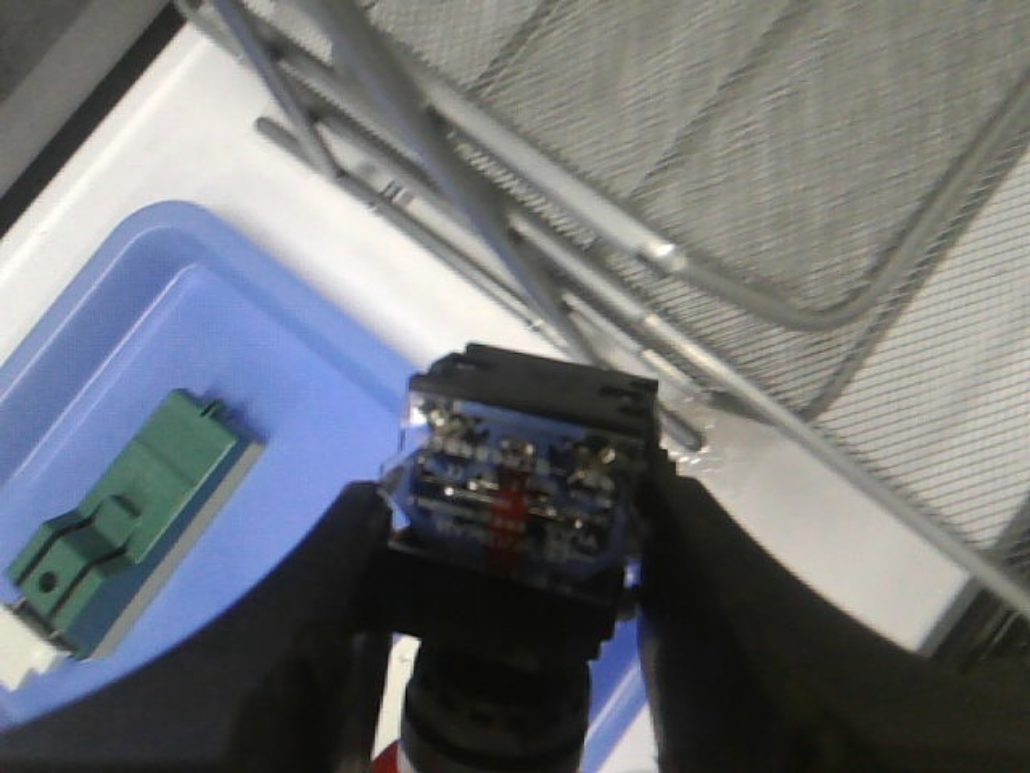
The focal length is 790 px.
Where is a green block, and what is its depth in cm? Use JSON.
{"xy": [87, 564], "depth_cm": 34.0}
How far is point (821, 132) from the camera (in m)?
0.22
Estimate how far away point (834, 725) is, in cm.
6.1
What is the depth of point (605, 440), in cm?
10.6
